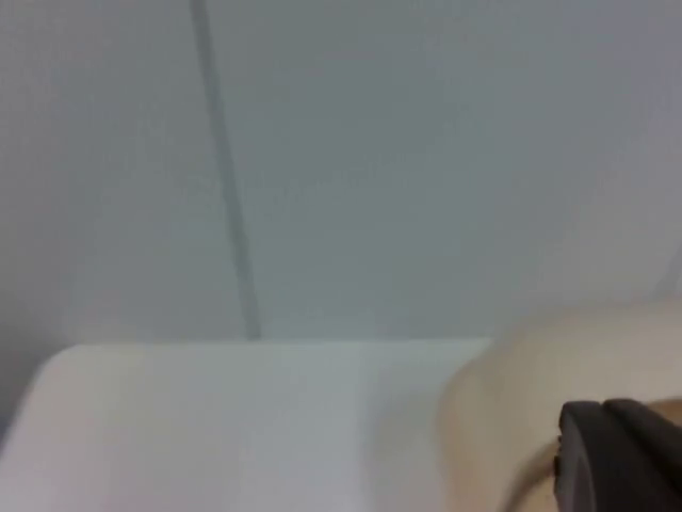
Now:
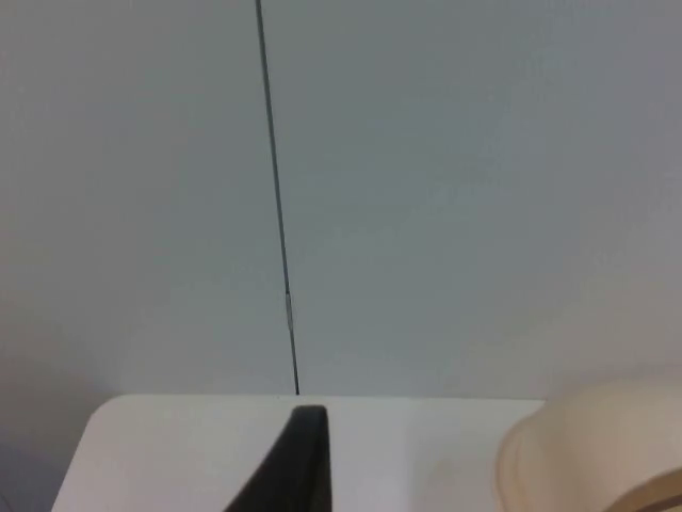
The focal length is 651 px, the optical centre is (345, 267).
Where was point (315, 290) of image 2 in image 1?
[265, 230]
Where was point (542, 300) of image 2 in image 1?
[504, 232]
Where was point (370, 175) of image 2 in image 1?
[310, 102]
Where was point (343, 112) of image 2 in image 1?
[273, 31]
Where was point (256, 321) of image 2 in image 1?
[207, 264]
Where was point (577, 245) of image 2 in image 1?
[537, 173]
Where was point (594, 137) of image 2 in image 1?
[550, 51]
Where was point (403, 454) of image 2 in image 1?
[365, 395]
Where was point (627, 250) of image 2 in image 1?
[591, 175]
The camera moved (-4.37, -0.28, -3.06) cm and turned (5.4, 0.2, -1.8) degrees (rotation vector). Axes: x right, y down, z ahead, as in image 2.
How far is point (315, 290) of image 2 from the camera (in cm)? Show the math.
Same point in image 1: (265, 230)
Lens distortion: small
With the camera's turn undone = (265, 230) rotated by (-5.4, -0.2, 1.8) degrees = (263, 289)
Shift in x = 263 − 315 = -52 px
Pixels from centre = 263 − 345 = -82 px
Depth = (focal length × move right − pixels from centre × move ahead) ÷ shift = (651 × (-4.37) − (-82) × (-3.06)) ÷ (-52) = (-2844.87 − 250.92) ÷ (-52) = -3095.79 ÷ (-52) = 59.5 cm
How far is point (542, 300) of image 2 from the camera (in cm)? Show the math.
Same point in image 1: (504, 232)
Lens distortion: small
With the camera's turn undone = (504, 232) rotated by (-5.4, -0.2, 1.8) degrees = (502, 298)
Shift in x = 502 − 542 = -40 px
Pixels from centre = 502 − 345 = 157 px
Depth = (focal length × move right − pixels from centre × move ahead) ÷ shift = (651 × (-4.37) − 157 × (-3.06)) ÷ (-40) = (-2844.87 − (-480.42)) ÷ (-40) = -2364.45 ÷ (-40) = 59.1 cm
